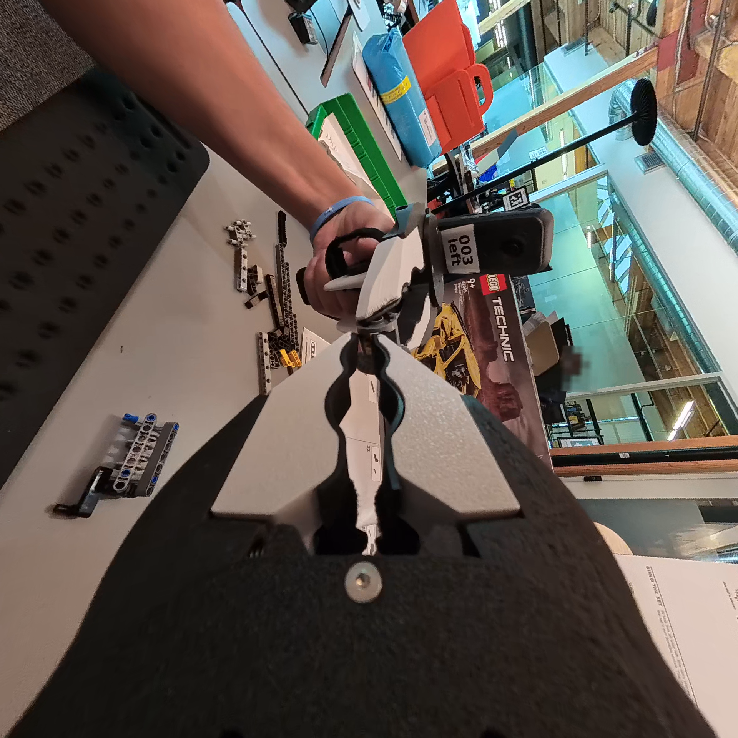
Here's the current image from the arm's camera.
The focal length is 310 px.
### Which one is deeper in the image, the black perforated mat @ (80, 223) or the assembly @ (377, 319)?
The black perforated mat.

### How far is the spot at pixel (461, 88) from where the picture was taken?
Around 107.2 cm.

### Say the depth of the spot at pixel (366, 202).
Around 26.4 cm.

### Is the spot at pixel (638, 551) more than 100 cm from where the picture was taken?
Yep.

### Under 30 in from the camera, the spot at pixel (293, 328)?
Yep.

